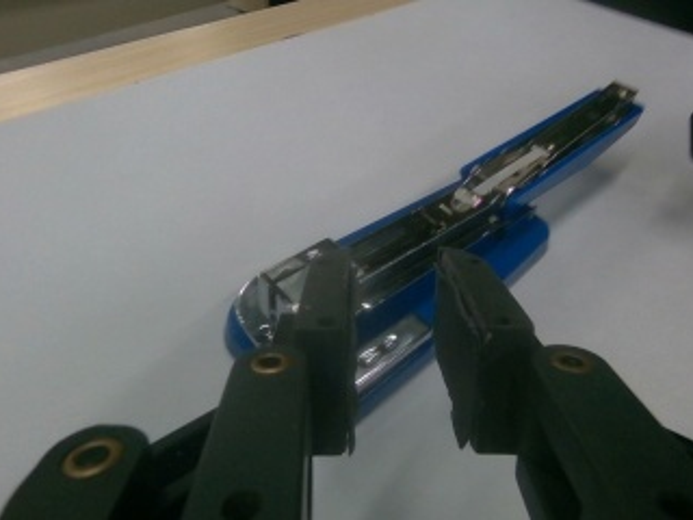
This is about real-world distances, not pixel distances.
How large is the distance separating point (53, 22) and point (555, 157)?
1.407 metres

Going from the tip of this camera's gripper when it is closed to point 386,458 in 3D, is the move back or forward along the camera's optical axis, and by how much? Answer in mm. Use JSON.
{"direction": "forward", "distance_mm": 23}

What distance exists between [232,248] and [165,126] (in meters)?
0.097

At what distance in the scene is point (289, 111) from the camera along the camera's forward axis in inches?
10.35

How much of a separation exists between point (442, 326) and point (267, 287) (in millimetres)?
40

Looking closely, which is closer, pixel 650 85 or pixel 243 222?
pixel 243 222

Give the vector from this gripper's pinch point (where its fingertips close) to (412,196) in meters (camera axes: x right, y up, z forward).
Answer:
(0.021, 0.038, 0.107)

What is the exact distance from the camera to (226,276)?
179 mm

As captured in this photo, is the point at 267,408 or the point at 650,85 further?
the point at 650,85

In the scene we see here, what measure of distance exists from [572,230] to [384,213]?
0.086 m

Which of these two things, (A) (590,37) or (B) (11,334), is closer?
(B) (11,334)

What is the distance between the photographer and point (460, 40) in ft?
1.149

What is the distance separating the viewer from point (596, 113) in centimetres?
21.2

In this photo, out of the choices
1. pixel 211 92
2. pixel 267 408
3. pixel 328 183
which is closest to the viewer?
pixel 267 408

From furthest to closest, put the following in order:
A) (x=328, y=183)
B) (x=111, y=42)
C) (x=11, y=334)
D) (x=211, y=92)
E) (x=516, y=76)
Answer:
(x=111, y=42) → (x=516, y=76) → (x=211, y=92) → (x=328, y=183) → (x=11, y=334)

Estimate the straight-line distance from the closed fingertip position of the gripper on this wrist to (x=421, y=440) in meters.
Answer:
0.056

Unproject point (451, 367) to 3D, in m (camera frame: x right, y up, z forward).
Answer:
(0.020, -0.021, 0.091)

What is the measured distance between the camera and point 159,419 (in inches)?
5.48

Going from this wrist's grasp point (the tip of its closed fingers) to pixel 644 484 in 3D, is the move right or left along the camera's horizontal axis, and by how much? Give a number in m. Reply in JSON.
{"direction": "right", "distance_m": 0.022}

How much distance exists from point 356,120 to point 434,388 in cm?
16.4

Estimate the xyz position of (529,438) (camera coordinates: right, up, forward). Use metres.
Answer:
(0.029, -0.028, 0.074)

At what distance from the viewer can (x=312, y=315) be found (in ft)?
0.267

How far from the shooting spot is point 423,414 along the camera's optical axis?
0.147 m

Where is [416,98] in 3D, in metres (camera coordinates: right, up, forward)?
(0.043, 0.098, 0.285)

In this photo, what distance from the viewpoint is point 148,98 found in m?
0.260

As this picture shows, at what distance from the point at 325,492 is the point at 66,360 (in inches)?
3.63

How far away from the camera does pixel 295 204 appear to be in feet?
0.688
